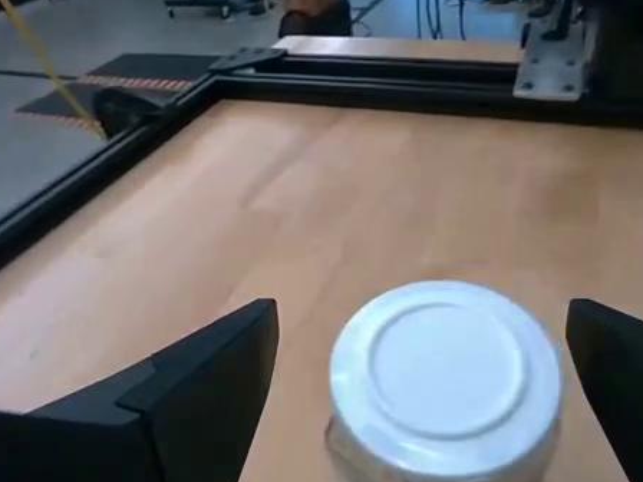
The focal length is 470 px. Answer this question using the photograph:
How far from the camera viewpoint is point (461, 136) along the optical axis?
1.143 feet

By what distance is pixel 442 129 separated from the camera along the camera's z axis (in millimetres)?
360

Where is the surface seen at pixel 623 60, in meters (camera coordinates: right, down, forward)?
(0.217, -0.130, 0.310)

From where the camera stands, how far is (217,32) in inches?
141.14

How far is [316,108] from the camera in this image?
423 millimetres

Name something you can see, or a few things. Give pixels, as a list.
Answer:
- smooth round lid (445,369)

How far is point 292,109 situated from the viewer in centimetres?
42.7

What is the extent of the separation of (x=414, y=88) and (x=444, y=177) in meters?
0.111

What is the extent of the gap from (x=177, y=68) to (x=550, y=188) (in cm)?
321.2

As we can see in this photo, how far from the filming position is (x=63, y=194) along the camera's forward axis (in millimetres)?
345

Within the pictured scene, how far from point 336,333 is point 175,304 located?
93mm

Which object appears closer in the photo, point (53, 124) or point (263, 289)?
point (263, 289)

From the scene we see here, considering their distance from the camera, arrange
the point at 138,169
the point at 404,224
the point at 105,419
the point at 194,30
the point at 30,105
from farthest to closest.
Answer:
the point at 194,30
the point at 30,105
the point at 138,169
the point at 404,224
the point at 105,419

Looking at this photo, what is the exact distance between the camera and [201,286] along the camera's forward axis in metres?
0.270

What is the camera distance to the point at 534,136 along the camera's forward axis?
1.090 ft

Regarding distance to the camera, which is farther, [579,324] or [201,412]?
[579,324]

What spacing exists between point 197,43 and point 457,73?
3456mm

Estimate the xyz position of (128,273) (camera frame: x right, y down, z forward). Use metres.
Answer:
(-0.113, 0.019, 0.290)
